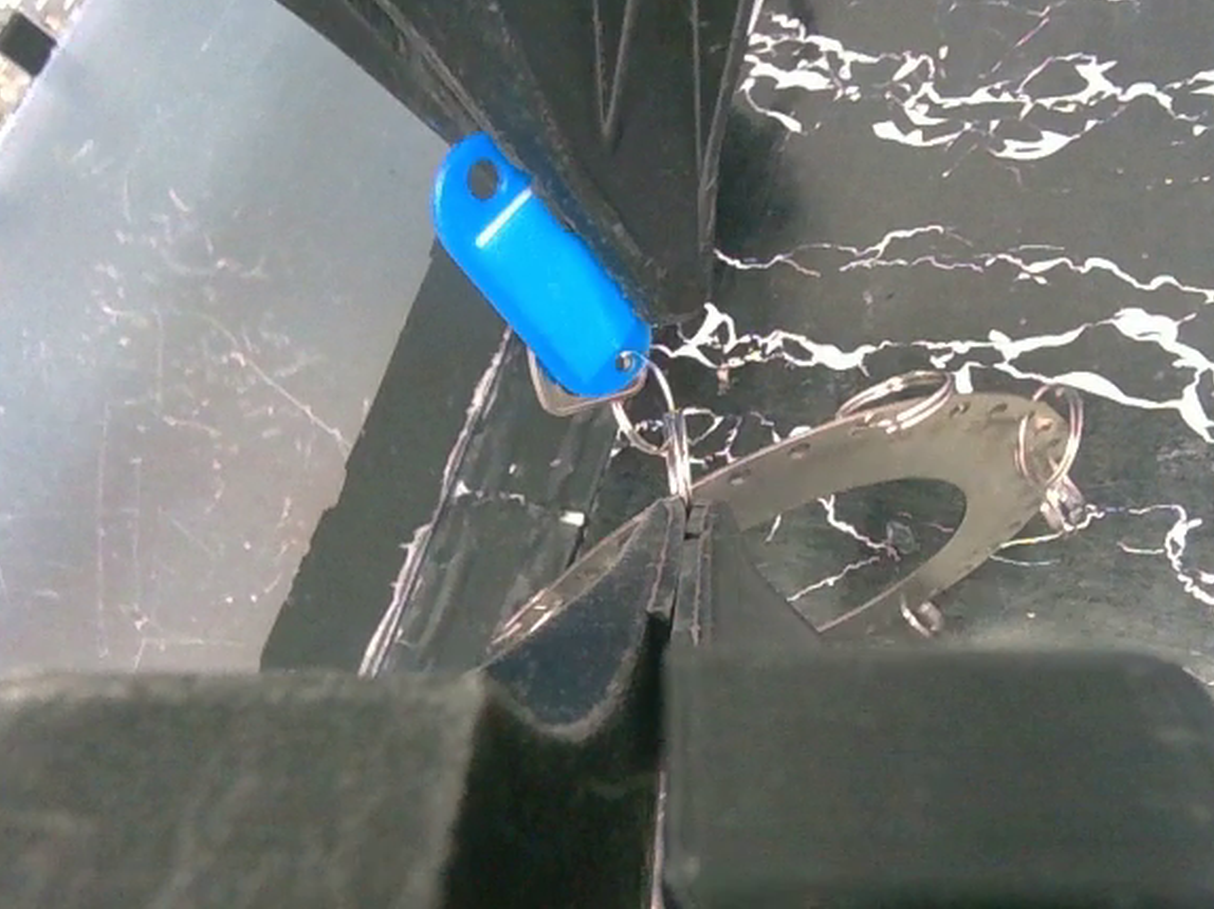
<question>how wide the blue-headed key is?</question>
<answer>0.7 inches.</answer>
